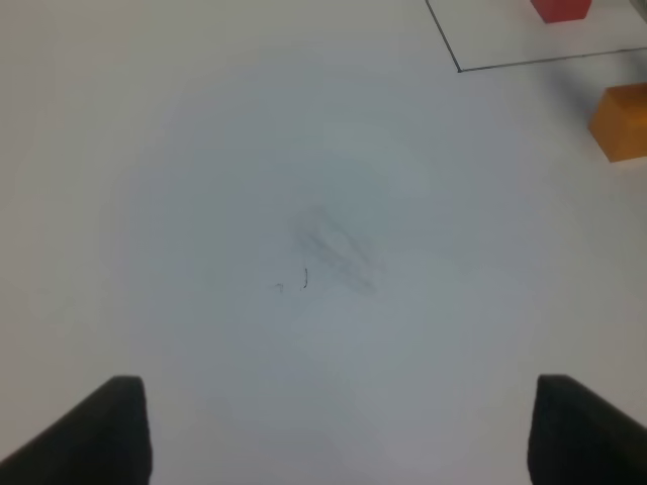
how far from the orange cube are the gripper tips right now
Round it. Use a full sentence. Distance from the claw tips to the orange cube is estimated at 40 cm.
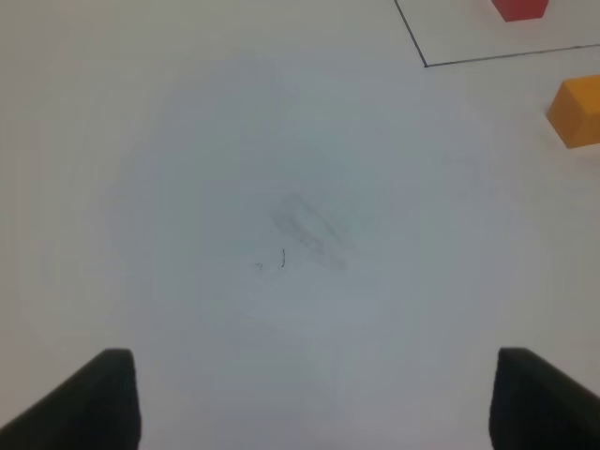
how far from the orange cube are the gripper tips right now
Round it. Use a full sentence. Distance from the claw tips to the orange cube is estimated at 40 cm.
